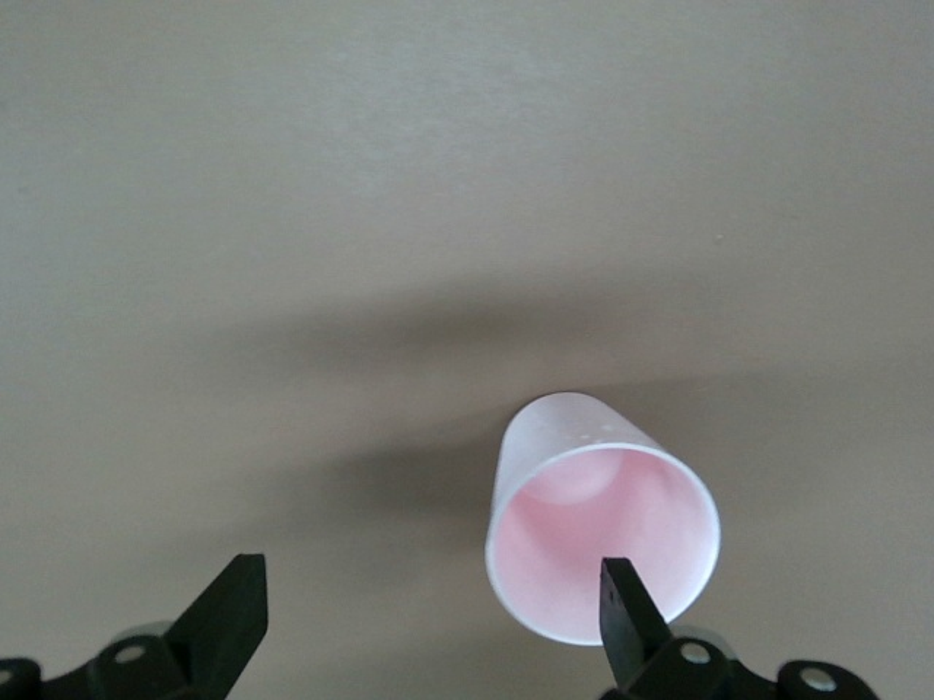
[request] Checking alignment with the pale pink plastic cup: does the arm go left or right? Tell me briefly.
[reply] Right, no doubt.
[request] How far does the TCP still need to travel forward to reach the level of the pale pink plastic cup, in centimetres? Answer in a sentence.
[reply] The pale pink plastic cup is 9.3 cm ahead.
